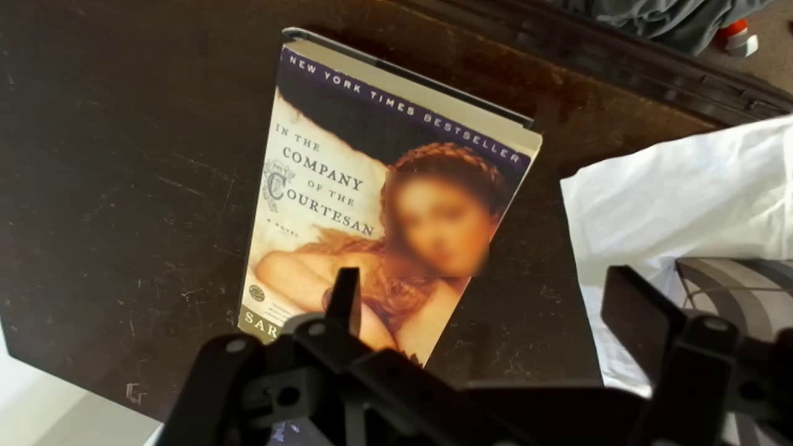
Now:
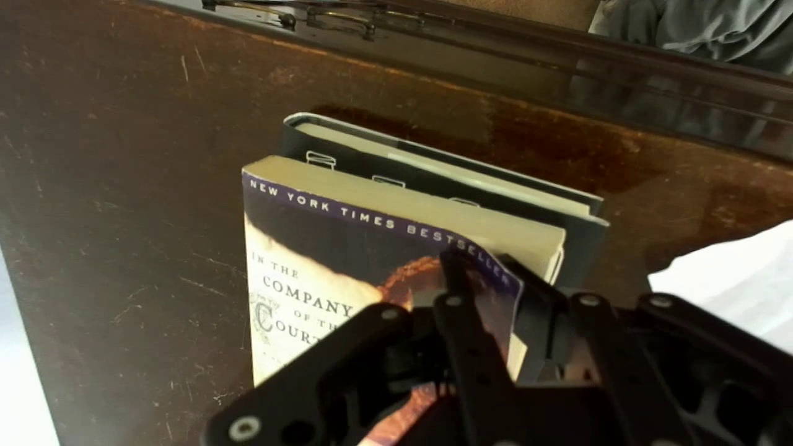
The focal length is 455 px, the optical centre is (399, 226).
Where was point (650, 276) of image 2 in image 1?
[561, 181]
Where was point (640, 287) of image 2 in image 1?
[553, 190]
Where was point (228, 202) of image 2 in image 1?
[217, 105]
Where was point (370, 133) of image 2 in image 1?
[353, 52]
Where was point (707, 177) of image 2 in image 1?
[607, 107]
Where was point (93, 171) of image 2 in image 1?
[75, 68]
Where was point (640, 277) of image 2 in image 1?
[555, 182]
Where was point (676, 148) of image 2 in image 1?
[588, 82]
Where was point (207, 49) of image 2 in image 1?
out of view
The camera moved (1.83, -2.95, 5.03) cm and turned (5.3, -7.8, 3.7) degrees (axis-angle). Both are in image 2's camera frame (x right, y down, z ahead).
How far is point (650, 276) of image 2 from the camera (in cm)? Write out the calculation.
In image 1: (561, 181)
Lens distortion: small
Corrected for the turn = (561, 181) rotated by (-5.3, 7.8, -3.7) degrees = (631, 209)
Shift in y = 209 - 276 = -67 px
Pixels from centre = 209 - 226 = -17 px
Depth = (focal length * move down - pixels from centre * move ahead) / shift = (455 * (-2.95) - (-17) * 5.03) / (-67) = (-1342.25 - (-85.51)) / (-67) = -1256.74 / (-67) = 18.8 cm
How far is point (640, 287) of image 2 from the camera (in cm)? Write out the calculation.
In image 1: (553, 190)
Lens distortion: small
Corrected for the turn = (553, 190) rotated by (-5.3, 7.8, -3.7) degrees = (624, 219)
Shift in y = 219 - 287 = -68 px
Pixels from centre = 219 - 226 = -7 px
Depth = (focal length * move down - pixels from centre * move ahead) / shift = (455 * (-2.95) - (-7) * 5.03) / (-68) = (-1342.25 - (-35.21)) / (-68) = -1307.04 / (-68) = 19.2 cm
